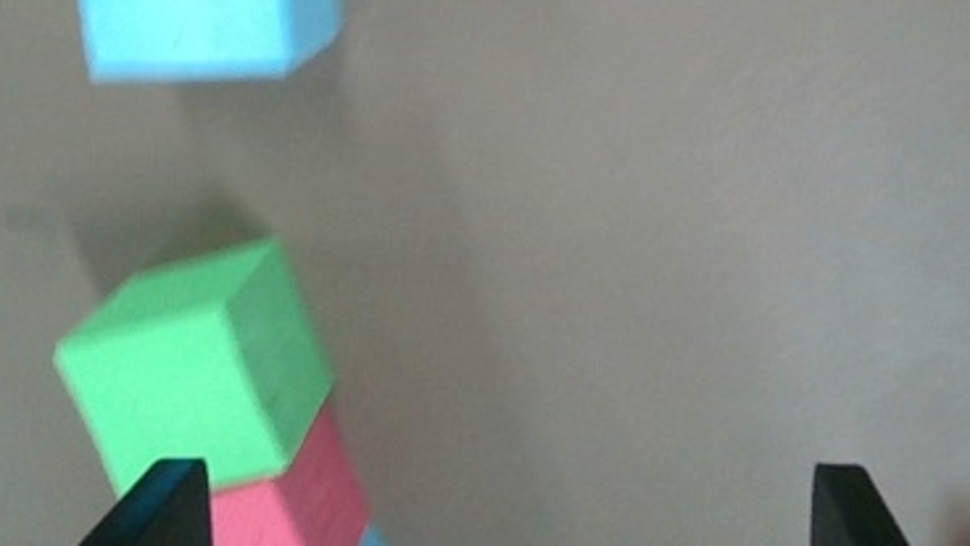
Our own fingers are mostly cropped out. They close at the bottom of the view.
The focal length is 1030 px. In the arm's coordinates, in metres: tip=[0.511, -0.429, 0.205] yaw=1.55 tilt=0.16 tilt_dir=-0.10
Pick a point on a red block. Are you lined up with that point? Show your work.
Red block: at (288, 531)
Where the gripper would land: (553, 163)
Offset right in the picture ≈ -0.091 m
Offset up in the picture ≈ -0.112 m
Picture right, in the arm's axes = (cos(yaw), sin(yaw)) = (cos(1.55), sin(1.55)) = (0.021, 1.000)
Picture up, in the arm's axes = (-sin(yaw), cos(yaw)) = (-1.000, 0.021)
Move = offset right × picture right + offset up × picture up = -0.091 × (0.021, 1.000) + (-0.112) × (-1.000, 0.021) = (0.110, -0.093) m
Target = tip + move = (0.511, -0.429) + (0.110, -0.093) = (0.621, -0.522) m
Length of the move = √(0.110² + (-0.093)²) = 0.144 m
Lined up (within 0.02 m)? 0.144 ≥ 0.02, so no
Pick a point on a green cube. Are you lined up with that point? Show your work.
Green cube: at (201, 362)
Where the gripper would land: (553, 163)
Offset right in the picture ≈ -0.113 m
Offset up in the picture ≈ -0.048 m
Picture right, in the arm's axes = (cos(yaw), sin(yaw)) = (cos(1.55), sin(1.55)) = (0.021, 1.000)
Picture up, in the arm's axes = (-sin(yaw), cos(yaw)) = (-1.000, 0.021)
Move = offset right × picture right + offset up × picture up = -0.113 × (0.021, 1.000) + (-0.048) × (-1.000, 0.021) = (0.046, -0.114) m
Target = tip + move = (0.511, -0.429) + (0.046, -0.114) = (0.557, -0.543) m
Length of the move = √(0.046² + (-0.114)²) = 0.123 m
Lined up (within 0.02 m)? 0.123 ≥ 0.02, so no
